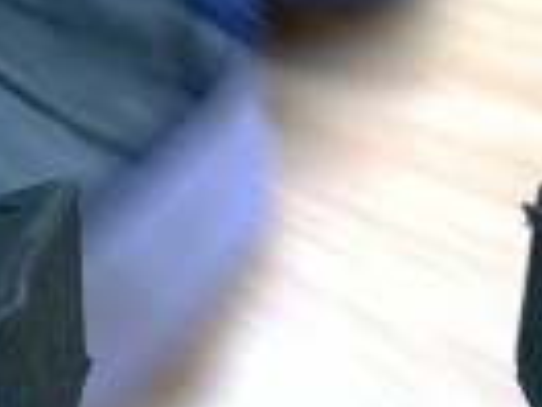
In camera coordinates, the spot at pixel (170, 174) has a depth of fourteen centimetres.
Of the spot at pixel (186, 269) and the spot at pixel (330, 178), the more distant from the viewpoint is the spot at pixel (330, 178).
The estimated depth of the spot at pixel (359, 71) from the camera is twenty-three centimetres.
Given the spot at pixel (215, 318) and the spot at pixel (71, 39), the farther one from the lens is the spot at pixel (71, 39).
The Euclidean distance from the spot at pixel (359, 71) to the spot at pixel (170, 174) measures ten centimetres.
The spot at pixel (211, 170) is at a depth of sixteen centimetres.
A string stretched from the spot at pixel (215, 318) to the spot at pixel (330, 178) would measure five centimetres.
